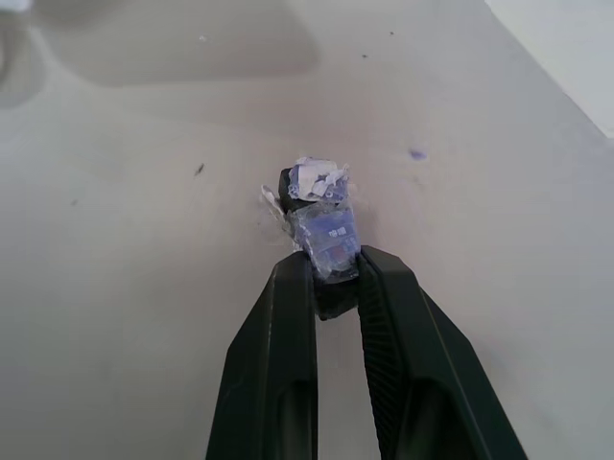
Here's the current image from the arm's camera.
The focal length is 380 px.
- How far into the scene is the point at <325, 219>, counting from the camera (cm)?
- Estimated at 9.6 cm.
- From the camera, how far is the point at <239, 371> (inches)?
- Somewhere near 2.5 in.
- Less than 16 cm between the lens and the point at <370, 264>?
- Yep
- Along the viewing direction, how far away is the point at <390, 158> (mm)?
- Roughly 148 mm from the viewpoint.
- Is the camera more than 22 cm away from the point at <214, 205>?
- Nope
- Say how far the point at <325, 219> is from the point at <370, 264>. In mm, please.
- 18 mm
